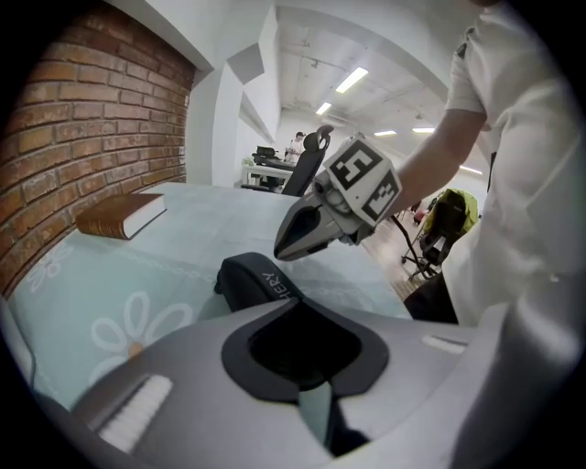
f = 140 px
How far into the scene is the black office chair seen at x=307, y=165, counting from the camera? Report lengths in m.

About 0.807 metres.

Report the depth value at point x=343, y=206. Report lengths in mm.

About 165 millimetres.

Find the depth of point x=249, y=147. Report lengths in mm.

About 2280 millimetres.

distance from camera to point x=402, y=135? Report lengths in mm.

About 3389 millimetres.

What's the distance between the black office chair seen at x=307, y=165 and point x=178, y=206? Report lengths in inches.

About 28.4 inches.

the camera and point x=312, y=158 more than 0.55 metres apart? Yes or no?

Yes.

